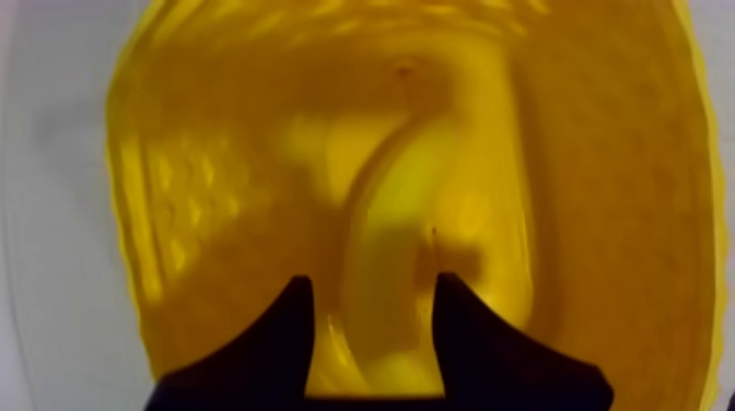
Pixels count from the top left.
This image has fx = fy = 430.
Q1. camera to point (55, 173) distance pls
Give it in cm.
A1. 25.5 cm.

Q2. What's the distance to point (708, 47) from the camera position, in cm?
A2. 18.6 cm.

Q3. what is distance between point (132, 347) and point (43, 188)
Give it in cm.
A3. 14.4 cm.

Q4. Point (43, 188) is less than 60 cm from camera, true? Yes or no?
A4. Yes.

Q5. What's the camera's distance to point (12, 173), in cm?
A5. 26.6 cm.

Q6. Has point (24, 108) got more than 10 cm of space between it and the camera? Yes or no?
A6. Yes.

